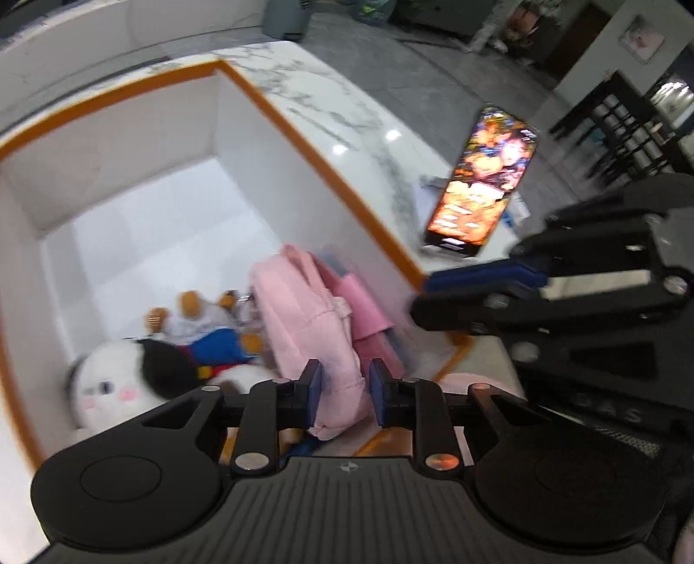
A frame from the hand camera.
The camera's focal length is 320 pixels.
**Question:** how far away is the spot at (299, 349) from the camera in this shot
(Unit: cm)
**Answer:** 16.9 cm

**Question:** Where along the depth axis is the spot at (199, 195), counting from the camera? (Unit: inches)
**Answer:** 11.2 in

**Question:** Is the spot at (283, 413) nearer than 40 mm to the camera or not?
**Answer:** No

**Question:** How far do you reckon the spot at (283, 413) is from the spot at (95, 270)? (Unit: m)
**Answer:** 0.240 m

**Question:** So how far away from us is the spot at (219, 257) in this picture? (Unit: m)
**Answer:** 0.266 m

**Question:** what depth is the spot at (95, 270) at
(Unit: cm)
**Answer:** 21.9 cm

